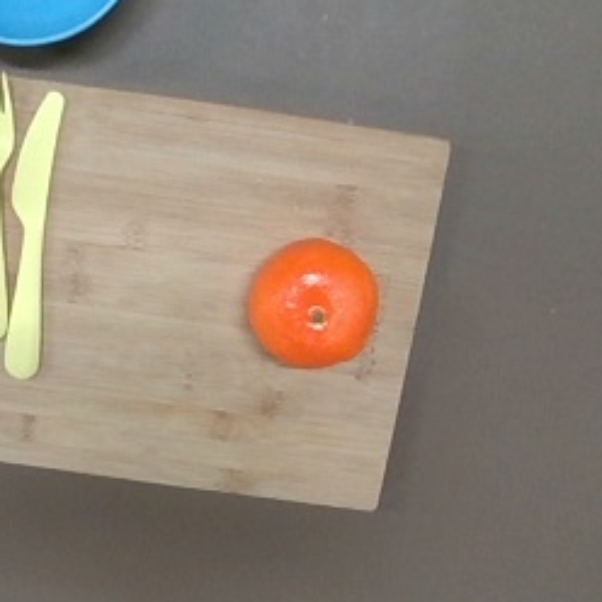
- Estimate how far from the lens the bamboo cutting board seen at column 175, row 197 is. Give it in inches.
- 22.2 inches or so.
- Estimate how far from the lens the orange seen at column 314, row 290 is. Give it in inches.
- 20.6 inches or so.
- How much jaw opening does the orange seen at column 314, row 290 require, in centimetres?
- Probably around 7.2 centimetres.
